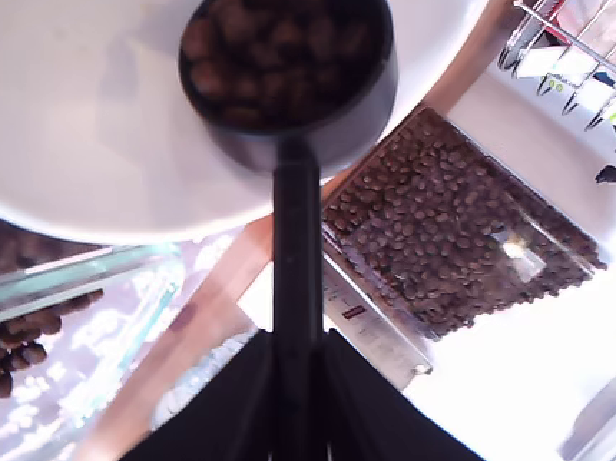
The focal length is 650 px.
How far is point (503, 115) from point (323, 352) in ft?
1.654

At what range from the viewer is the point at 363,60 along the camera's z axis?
0.439ft

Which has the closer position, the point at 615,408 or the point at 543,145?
the point at 615,408

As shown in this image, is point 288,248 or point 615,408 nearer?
point 288,248

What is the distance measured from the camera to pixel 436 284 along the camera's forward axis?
0.492 m

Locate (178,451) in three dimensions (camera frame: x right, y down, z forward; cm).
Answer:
(-1.7, 2.9, 8.5)

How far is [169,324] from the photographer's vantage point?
0.465m

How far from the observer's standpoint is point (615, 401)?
1.536ft

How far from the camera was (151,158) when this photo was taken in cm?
14.5

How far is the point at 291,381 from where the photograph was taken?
0.376ft

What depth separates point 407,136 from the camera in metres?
0.507

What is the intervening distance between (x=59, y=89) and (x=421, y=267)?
390 mm

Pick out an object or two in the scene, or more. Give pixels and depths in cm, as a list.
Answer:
- food bowl (35,112): 12.5 cm
- spoon (290,53): 13.7 cm

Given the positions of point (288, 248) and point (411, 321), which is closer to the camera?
point (288, 248)

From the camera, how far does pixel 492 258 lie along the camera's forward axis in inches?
19.11

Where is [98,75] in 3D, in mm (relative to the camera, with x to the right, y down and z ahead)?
(-45, -34, 139)

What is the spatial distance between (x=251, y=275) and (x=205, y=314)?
1.90 inches

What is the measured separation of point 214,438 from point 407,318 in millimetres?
430
